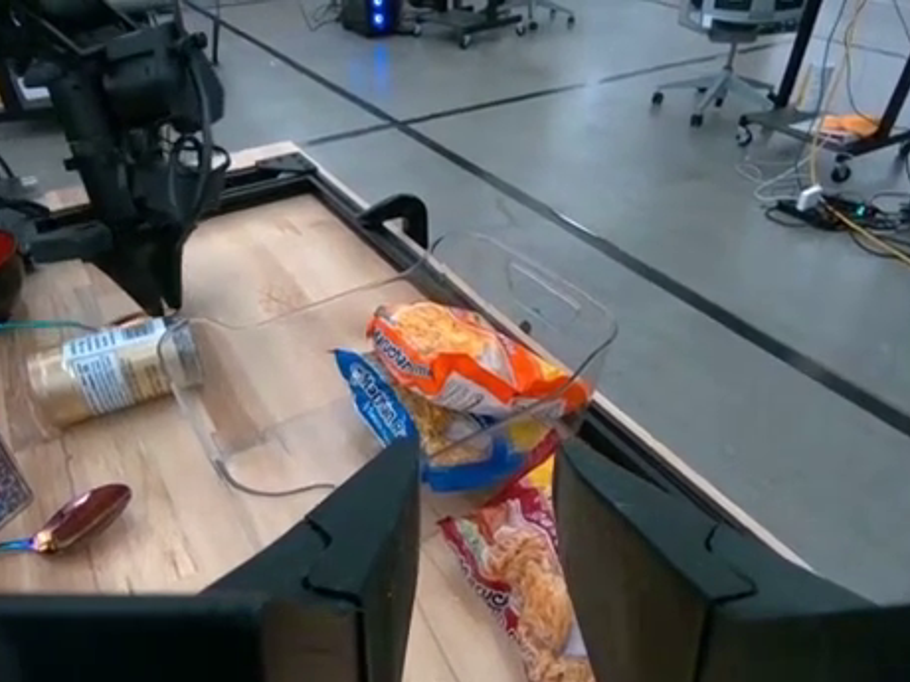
(1) wrist cam says up or down from the gripper axis for the spoon at x=84, y=516?
Solution: down
(2) Tell me if the spoon at x=84, y=516 is further right than the fingers. Answer yes or no.
Solution: no
(3) Please report the left/right offset of the noodle packet at x=501, y=540 from the gripper. Use m.
Solution: right: 0.028 m
(4) How far ahead of the fingertips, in the direction they point, is the spoon at x=84, y=516, in m?
Solution: 0.235 m
(5) Robot, how far up or down in your own frame do you need to shift to line up with the noodle packet at x=501, y=540, in m?
Solution: down: 0.158 m
(6) Would the gripper still be short of the noodle packet at x=501, y=540 after advancing 0.15 m in the direction it points? Answer yes or no.
Solution: yes
